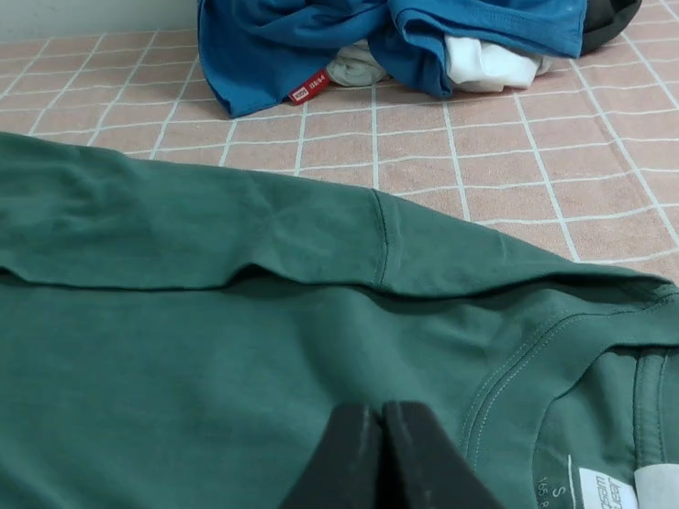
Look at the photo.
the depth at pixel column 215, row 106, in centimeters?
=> 59.5 cm.
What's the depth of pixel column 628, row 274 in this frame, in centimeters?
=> 35.9 cm.
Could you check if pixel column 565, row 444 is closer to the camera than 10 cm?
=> No.
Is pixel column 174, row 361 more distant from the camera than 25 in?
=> No.
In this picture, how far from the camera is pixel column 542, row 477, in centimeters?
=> 29.2 cm.
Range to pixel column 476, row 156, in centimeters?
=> 49.4 cm.
